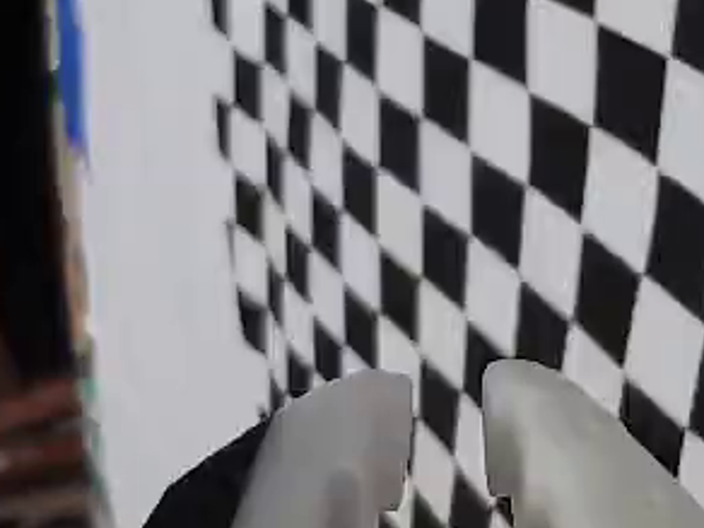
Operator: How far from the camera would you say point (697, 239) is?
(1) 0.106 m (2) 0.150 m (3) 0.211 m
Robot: (3)
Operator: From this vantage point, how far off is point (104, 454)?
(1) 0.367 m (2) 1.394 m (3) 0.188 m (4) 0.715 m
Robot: (4)
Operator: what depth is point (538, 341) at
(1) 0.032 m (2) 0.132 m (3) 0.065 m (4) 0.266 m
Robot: (4)
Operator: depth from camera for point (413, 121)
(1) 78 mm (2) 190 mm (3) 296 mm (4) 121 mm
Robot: (3)
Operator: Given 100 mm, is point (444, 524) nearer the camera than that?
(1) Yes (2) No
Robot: (2)
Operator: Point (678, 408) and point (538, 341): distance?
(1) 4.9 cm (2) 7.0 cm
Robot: (1)
